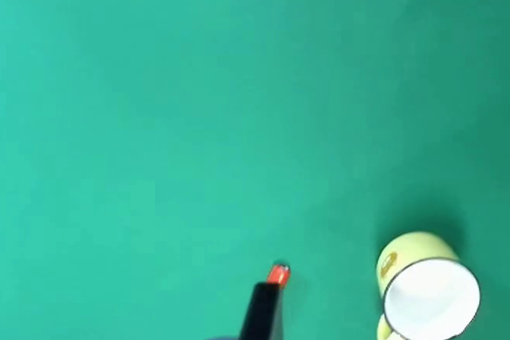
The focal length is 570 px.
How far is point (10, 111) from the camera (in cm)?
54.0
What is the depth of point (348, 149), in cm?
57.2
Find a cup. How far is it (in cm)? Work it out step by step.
Position in the image: (430, 287)
Opposite edges: (380, 291), (479, 290)
Span in pixels = sqrt((479 - 380)^2 + (291 - 290)^2) = 99 px
True span ≈ 9.4 cm
Depth = focal length * true span / span in pixels = 570 * 9.4 / 99 = 54.1 cm
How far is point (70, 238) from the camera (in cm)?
59.3
